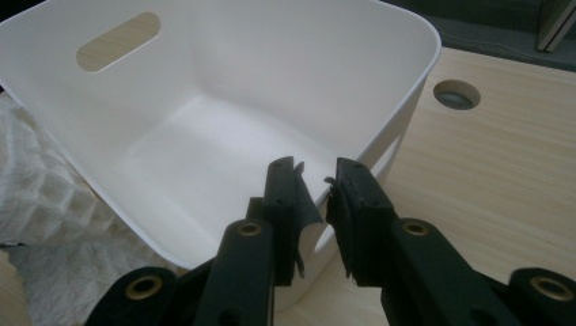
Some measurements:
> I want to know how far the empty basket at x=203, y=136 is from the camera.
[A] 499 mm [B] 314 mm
[B]
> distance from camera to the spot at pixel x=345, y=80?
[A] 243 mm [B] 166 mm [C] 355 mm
[A]
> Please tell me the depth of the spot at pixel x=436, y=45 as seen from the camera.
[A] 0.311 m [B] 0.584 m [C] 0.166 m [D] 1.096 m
[C]
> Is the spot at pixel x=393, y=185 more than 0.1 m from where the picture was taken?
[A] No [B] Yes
[B]
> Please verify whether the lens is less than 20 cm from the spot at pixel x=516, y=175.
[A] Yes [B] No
[B]
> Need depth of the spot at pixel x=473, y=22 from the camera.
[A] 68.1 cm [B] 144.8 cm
[B]
